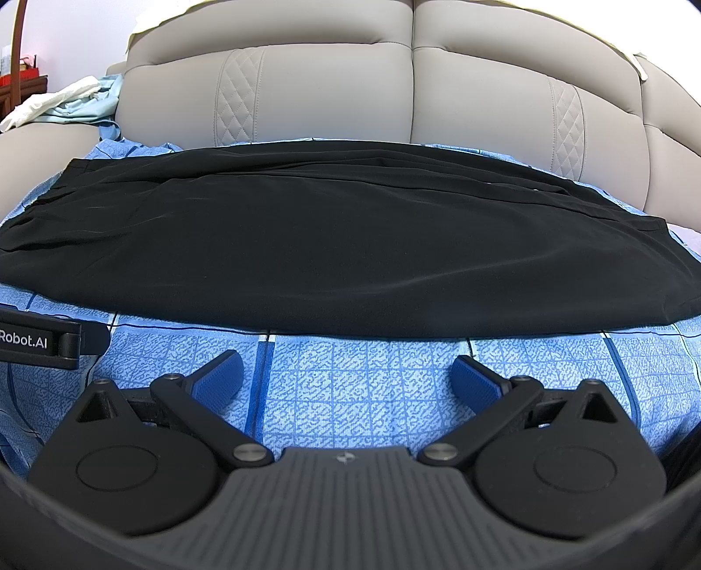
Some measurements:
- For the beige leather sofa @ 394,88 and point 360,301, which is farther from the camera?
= beige leather sofa @ 394,88
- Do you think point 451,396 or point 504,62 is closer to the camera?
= point 451,396
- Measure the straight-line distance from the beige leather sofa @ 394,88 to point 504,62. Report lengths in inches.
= 10.4
